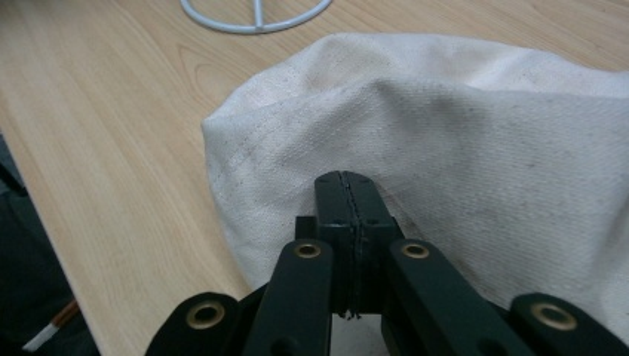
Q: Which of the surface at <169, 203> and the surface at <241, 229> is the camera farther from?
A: The surface at <169, 203>.
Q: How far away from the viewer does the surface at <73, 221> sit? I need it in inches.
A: About 6.8in.
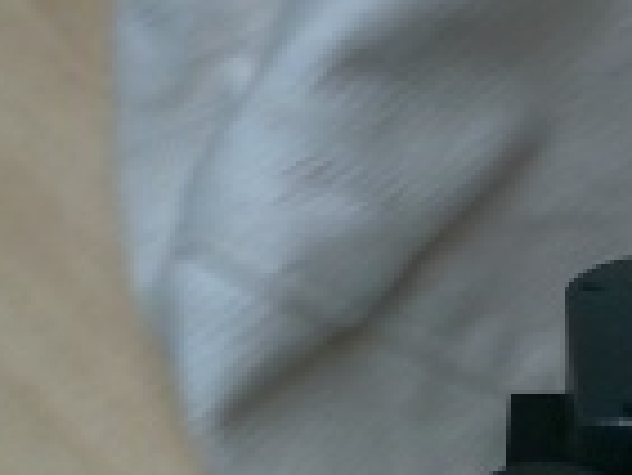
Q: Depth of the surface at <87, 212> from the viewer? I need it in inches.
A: About 9.8in.
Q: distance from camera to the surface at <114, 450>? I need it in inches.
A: About 8.1in.
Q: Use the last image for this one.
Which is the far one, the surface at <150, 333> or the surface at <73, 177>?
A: The surface at <73, 177>.
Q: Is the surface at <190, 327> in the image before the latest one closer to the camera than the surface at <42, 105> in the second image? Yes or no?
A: Yes.
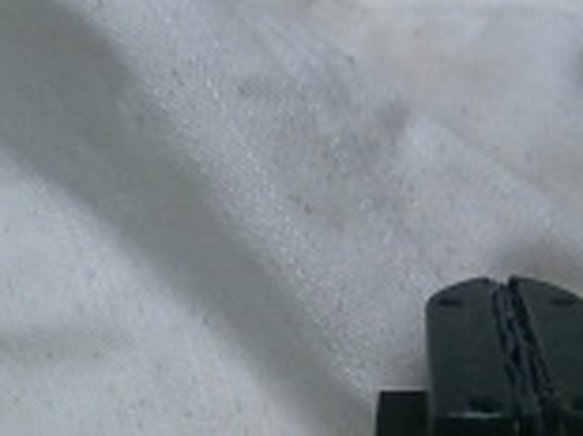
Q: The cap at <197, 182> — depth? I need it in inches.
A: About 6.6in.
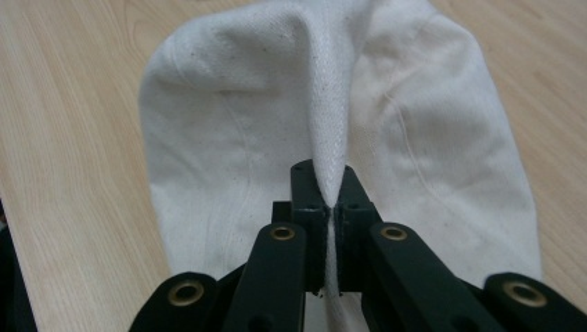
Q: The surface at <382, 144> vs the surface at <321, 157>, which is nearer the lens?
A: The surface at <321, 157>.
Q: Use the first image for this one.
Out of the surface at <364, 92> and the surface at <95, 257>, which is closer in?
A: The surface at <364, 92>.
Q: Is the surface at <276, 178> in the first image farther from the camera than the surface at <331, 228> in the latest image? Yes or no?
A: Yes.
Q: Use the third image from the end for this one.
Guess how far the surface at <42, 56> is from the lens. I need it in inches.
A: About 11.5in.
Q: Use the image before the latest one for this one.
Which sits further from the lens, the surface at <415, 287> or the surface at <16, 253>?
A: The surface at <16, 253>.
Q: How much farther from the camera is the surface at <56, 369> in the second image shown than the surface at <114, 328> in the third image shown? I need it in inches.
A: 1.9in.
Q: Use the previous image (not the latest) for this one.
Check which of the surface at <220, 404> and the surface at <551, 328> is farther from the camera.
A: The surface at <220, 404>.
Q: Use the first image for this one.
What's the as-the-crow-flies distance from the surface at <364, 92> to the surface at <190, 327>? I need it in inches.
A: About 3.2in.
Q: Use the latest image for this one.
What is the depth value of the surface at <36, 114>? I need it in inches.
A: About 8.2in.
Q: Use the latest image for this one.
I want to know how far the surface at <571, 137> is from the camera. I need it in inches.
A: About 8.0in.
